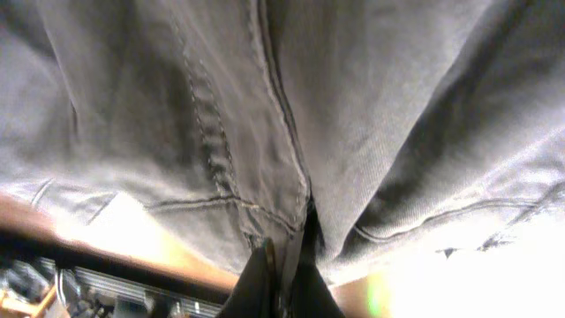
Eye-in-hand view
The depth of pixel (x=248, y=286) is 67 mm.
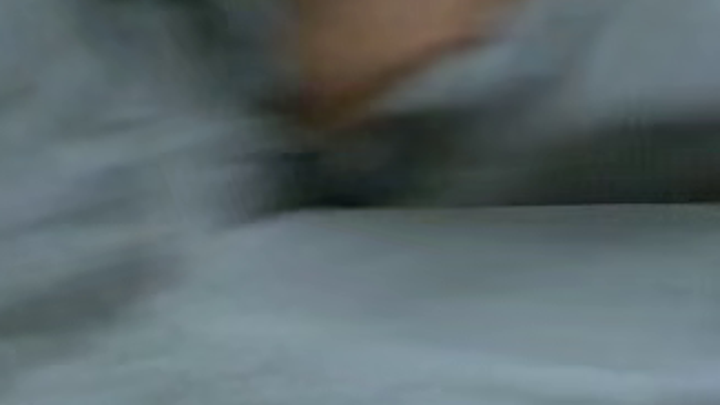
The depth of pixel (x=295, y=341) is 263 mm.
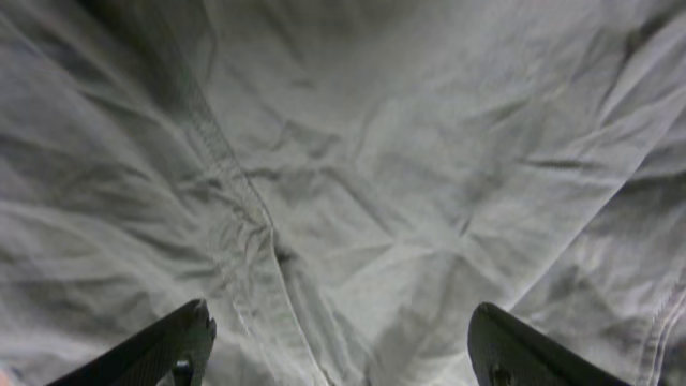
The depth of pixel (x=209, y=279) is 193 mm.
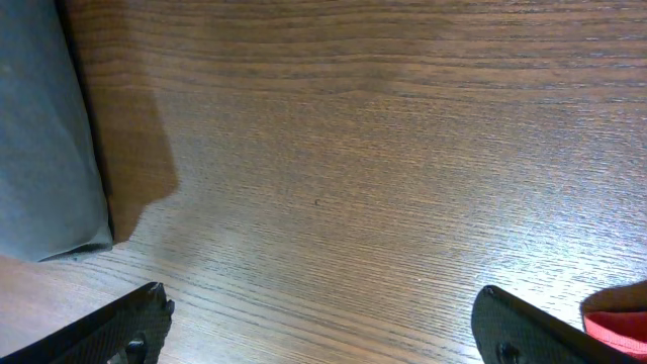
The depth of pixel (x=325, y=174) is 184 mm.
